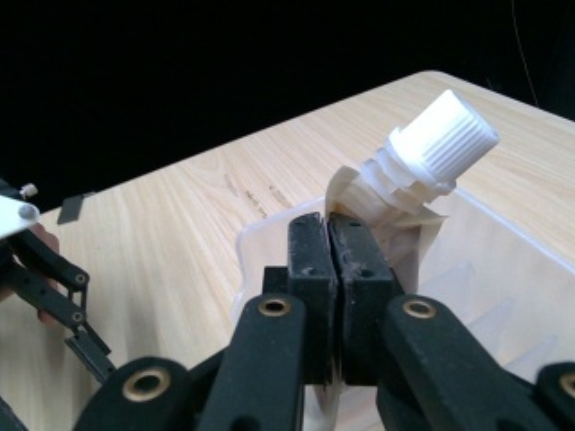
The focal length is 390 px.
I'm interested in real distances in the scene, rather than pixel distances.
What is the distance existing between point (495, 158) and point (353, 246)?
0.363 metres

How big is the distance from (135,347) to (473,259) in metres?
0.234

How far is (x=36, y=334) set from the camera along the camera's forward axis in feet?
0.993

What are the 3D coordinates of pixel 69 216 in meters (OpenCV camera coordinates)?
(-0.237, 0.001, 0.420)

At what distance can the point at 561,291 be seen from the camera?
17.5 centimetres

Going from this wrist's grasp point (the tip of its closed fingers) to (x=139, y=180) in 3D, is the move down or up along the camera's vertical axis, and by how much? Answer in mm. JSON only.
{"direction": "up", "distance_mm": 47}

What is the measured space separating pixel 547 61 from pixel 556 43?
5.4 centimetres

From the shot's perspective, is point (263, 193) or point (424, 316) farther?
point (263, 193)

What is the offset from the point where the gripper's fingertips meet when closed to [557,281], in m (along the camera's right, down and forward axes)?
(0.114, 0.023, 0.063)

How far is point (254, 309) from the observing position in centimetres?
6.9

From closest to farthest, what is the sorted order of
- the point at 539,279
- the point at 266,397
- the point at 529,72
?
the point at 266,397, the point at 539,279, the point at 529,72

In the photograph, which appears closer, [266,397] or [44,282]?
[266,397]

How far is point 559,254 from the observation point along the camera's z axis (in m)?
0.291

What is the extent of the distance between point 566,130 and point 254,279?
37.9 cm

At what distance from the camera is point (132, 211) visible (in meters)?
0.410

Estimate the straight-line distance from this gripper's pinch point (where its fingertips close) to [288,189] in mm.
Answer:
288

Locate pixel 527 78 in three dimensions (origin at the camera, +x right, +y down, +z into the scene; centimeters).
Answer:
(76.4, -43.8, 124.0)

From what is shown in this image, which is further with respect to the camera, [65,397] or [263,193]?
[263,193]

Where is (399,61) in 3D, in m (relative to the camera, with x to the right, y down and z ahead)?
(0.322, -0.441, 1.120)

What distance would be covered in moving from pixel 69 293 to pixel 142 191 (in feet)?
0.712

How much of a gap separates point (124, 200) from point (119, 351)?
194 millimetres

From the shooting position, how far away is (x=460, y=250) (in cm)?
22.6

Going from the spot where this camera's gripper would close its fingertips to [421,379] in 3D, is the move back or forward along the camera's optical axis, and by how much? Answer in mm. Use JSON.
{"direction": "back", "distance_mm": 57}

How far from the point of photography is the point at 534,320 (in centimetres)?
19.3

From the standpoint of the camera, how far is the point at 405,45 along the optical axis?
3.621ft

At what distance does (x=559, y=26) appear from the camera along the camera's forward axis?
1.111 metres

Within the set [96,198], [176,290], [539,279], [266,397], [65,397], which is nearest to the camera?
[266,397]
